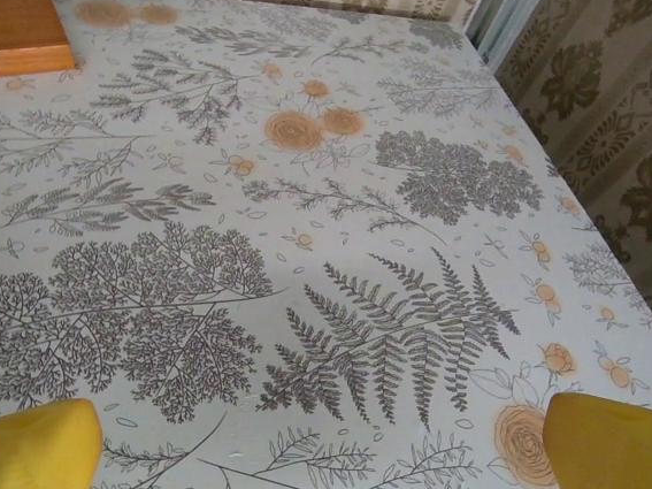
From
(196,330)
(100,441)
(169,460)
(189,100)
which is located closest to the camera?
(100,441)

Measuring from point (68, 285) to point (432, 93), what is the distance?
316mm

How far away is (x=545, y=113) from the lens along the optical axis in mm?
449

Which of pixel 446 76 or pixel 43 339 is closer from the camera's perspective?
pixel 43 339

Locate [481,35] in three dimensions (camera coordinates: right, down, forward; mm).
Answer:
(165, -222, 479)

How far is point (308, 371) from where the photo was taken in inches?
8.64

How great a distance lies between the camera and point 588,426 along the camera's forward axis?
81 mm

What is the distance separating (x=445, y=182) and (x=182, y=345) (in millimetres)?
212

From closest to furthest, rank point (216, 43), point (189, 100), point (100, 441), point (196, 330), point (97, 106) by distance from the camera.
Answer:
point (100, 441), point (196, 330), point (97, 106), point (189, 100), point (216, 43)

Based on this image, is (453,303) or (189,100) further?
(189,100)

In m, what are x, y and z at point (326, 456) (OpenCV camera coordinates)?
(0.000, 0.094, 0.199)

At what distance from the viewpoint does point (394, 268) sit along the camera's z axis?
26.8cm

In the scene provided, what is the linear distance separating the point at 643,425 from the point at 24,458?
0.336 feet

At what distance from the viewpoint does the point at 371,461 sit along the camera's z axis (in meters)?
0.20

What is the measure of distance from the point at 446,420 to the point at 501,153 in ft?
0.75

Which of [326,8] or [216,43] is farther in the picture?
[326,8]

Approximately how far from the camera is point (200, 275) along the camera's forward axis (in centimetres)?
23.5

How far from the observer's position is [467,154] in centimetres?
35.0

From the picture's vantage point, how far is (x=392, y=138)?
339 millimetres

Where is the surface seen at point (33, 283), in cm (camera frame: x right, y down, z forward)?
(-14.0, 1.9, 21.1)

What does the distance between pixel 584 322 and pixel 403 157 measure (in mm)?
162

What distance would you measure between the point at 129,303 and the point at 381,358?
0.424 feet

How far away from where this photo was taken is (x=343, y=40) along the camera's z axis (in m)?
0.40
